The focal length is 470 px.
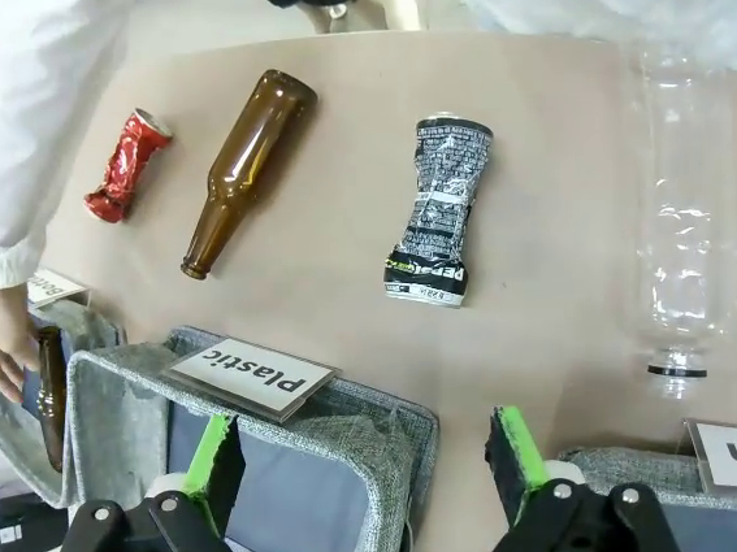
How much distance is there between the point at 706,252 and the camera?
0.881 ft

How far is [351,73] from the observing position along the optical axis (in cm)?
38.9

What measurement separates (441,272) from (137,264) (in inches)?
13.72

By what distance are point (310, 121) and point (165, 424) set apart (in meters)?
0.318

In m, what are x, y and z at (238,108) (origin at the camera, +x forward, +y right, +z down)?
(0.436, -0.129, -0.168)

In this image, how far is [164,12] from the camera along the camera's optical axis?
1.723 m

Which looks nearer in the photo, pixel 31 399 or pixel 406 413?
pixel 406 413

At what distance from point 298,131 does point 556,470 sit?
0.367 metres

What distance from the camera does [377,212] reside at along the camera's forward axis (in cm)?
36.8

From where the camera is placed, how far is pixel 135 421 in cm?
40.8

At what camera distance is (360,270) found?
369mm

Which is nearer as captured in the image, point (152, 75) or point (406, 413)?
point (406, 413)

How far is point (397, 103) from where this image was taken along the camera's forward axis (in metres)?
0.370

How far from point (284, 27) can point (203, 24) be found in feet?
1.412

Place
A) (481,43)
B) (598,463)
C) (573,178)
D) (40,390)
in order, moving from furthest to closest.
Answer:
1. (40,390)
2. (481,43)
3. (573,178)
4. (598,463)

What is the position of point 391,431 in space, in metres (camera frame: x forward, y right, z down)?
(0.301, 0.016, 0.104)

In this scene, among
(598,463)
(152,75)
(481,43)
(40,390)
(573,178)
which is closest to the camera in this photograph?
(598,463)

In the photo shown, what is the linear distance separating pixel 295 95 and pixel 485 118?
156 millimetres

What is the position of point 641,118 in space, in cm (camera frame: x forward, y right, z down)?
(29.3, 20.2, -11.7)

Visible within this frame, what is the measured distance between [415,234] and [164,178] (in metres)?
0.306

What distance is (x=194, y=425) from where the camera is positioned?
411 mm

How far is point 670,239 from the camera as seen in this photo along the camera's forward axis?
0.280m

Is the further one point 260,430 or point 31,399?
point 31,399
